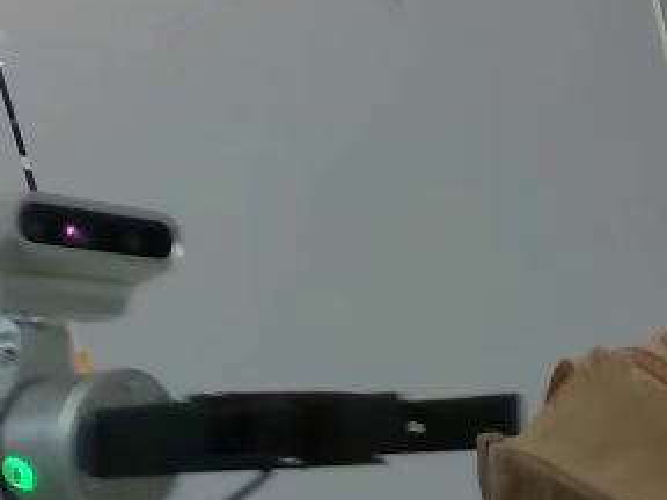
The range from the camera to the surface at (82, 38) is 0.83 m.
From where the picture was taken, the surface at (28, 188) is about 0.82 m away.
In camera coordinates, the surface at (327, 163) has a depth of 0.86 m.
From where the picture was taken, the surface at (167, 156) is about 0.84 m away.
Looking through the camera, the surface at (624, 1) is about 0.90 m away.
Taking depth into account, the surface at (492, 167) and the surface at (167, 156) are 0.20 m apart.
